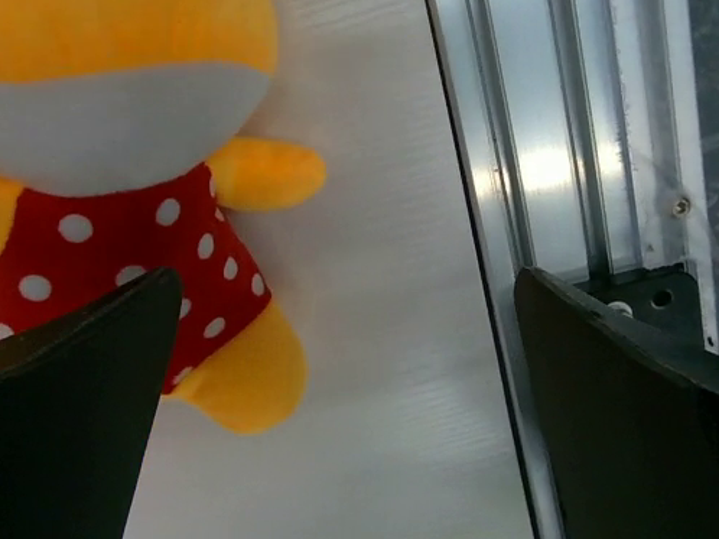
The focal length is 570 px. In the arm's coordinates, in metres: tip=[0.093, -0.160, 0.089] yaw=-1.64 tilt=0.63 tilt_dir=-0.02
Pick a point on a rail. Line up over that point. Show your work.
Rail: pixel (549, 67)
Spot straight below the gripper: (356, 206)
Error right in the image ≈ 0.070 m
Error up in the image ≈ 0.054 m
Image right, in the arm's axes = (cos(yaw), sin(yaw)) = (cos(-1.64), sin(-1.64)) = (-0.069, -0.998)
Image up, in the arm's axes = (-sin(yaw), cos(yaw)) = (0.998, -0.069)
Move = error right * image right + error up * image up = 0.070 * (-0.069, -0.998) + 0.054 * (0.998, -0.069) = (0.049, -0.074) m
Goal = tip + move = (0.093, -0.160) + (0.049, -0.074) = (0.142, -0.234) m
Length of the move = sqrt(0.049^2 + (-0.074)^2) = 0.089 m
Lined up before the move (within 0.02 m)? 0.089 >= 0.02, so no
